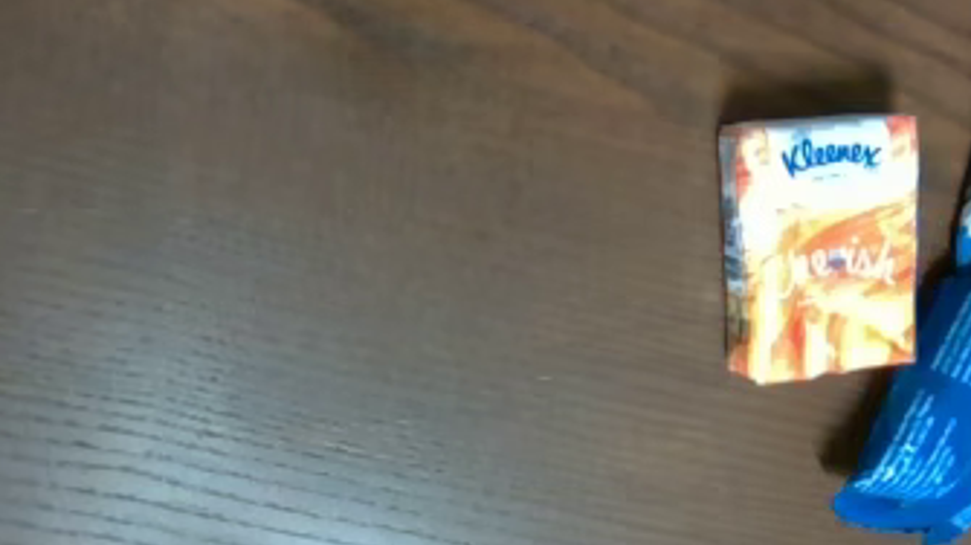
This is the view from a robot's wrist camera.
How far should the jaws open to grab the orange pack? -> Just about 0.055m.
